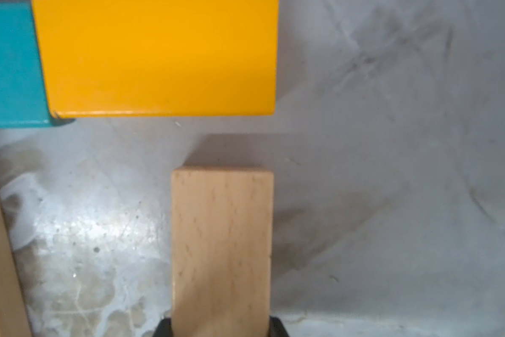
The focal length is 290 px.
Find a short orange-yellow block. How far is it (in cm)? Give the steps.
Location: (165, 51)
Opposite edges: (40, 54), (276, 49)
Apparent span = √((276 − 40)² + (54 − 49)²) = 236 px
True span ≈ 6.0 cm
Distance from the camera = focal length × true span / apparent span = 290 × 6.0 / 236 = 7.4 cm
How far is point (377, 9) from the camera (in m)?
0.08
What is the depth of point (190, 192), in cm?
8.0
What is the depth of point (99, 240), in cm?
10.3
